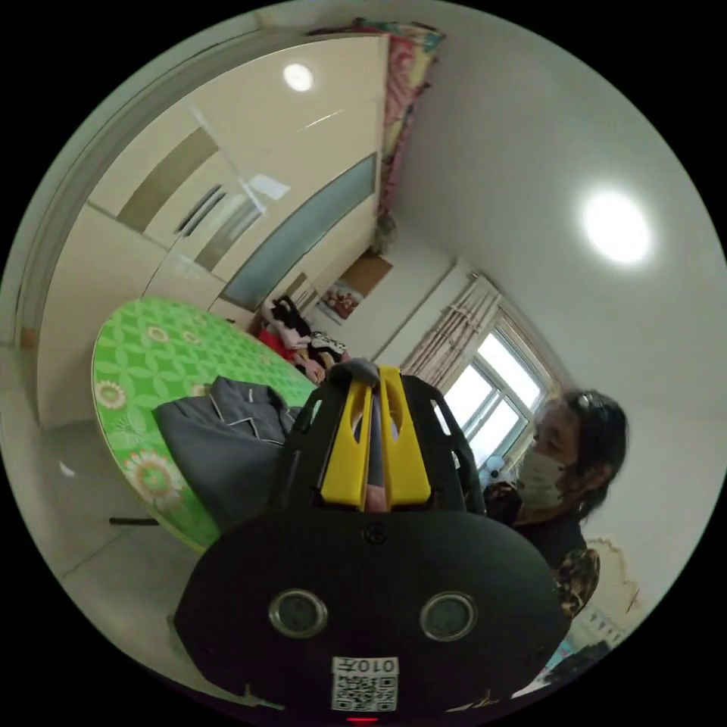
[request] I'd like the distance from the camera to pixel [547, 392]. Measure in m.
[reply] Approximately 3.137 m
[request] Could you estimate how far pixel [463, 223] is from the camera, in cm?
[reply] Approximately 212.3 cm
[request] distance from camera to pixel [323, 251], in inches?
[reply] Approximately 71.1 in
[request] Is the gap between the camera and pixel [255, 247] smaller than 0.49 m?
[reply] No
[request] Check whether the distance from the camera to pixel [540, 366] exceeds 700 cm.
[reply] No
